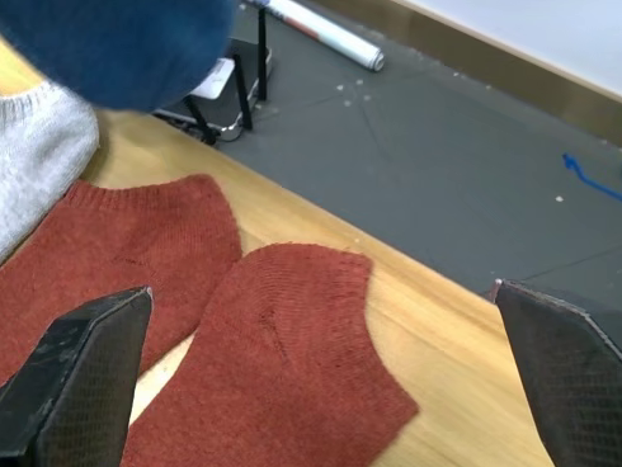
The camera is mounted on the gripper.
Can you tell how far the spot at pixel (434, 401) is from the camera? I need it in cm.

around 20.5 centimeters

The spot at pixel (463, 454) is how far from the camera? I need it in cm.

around 19.8 centimeters

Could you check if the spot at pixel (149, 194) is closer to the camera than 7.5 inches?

nope

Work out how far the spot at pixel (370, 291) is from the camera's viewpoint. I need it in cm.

around 22.3 centimeters

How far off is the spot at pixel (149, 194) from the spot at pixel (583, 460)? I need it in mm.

around 212 millimeters

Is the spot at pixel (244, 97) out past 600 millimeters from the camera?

yep

